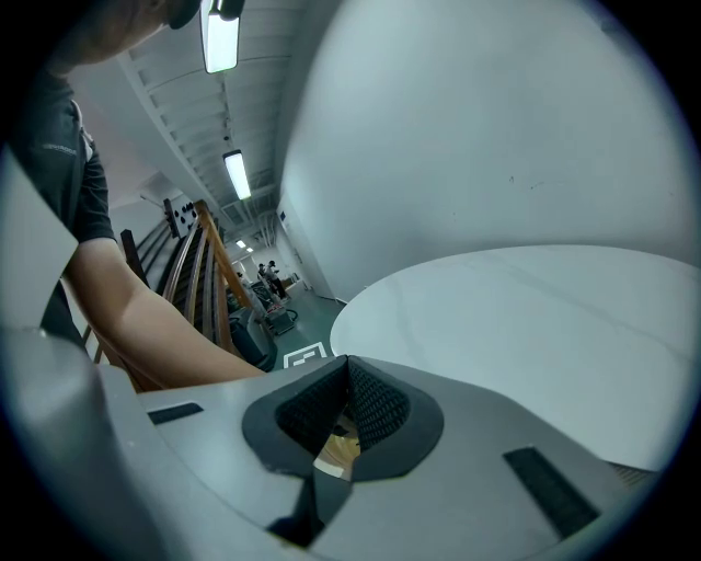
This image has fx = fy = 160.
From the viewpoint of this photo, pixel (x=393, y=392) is 69 mm away.
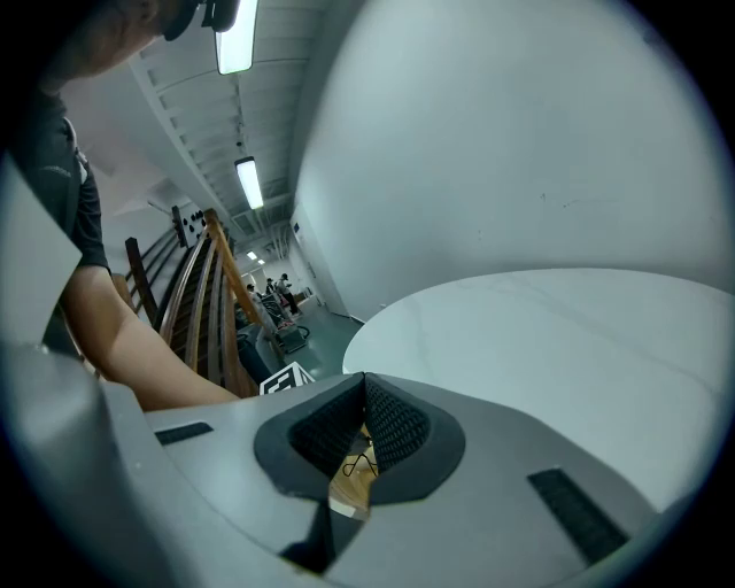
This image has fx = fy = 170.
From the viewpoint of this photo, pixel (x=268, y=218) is 3094 mm away.
